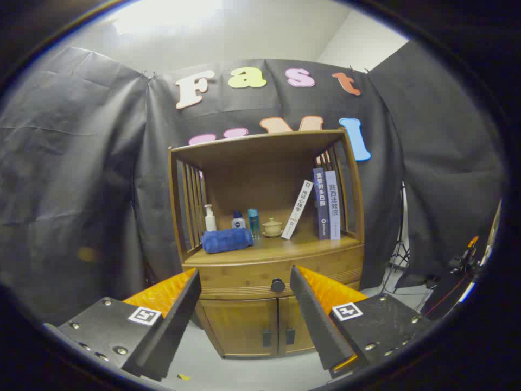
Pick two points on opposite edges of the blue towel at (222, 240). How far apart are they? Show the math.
True size ≈ 16.9 cm
Opposite edges: (202, 243), (252, 237)
Size in the image = √((252 - 202)² + (243 - 237)²) = 50 px
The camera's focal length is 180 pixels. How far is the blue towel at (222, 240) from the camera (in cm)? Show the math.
Distance from the camera = focal length · true size / size in the image = 180 · 16.9 / 50 = 60.8 cm
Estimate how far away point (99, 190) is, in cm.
55.0
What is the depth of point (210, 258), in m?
0.501
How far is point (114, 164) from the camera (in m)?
0.635
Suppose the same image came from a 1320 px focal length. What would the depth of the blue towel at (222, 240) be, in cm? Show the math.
Distance from the camera = focal length · true size / size in the image = 1320 · 16.9 / 50 = 446.2 cm
